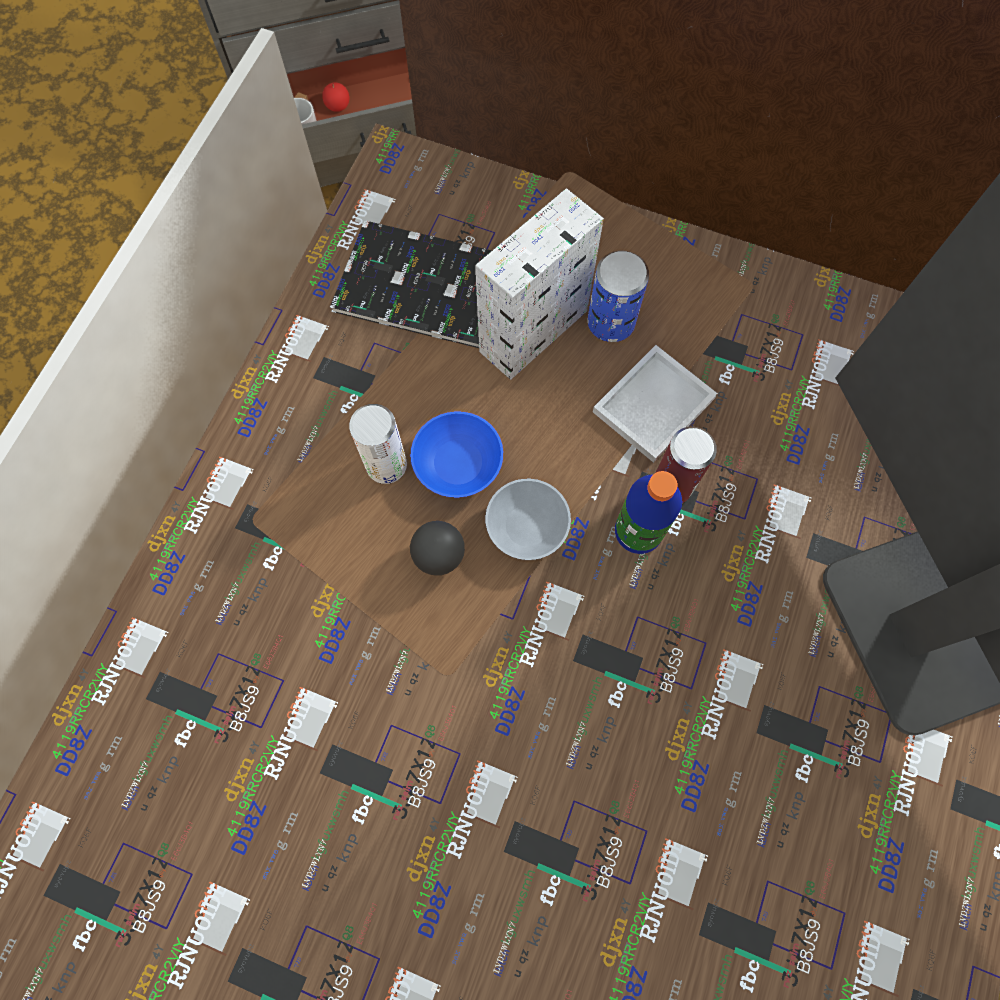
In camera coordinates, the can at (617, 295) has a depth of 104 cm.
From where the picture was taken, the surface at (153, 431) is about 127 cm away.
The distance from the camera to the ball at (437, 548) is 99 cm.
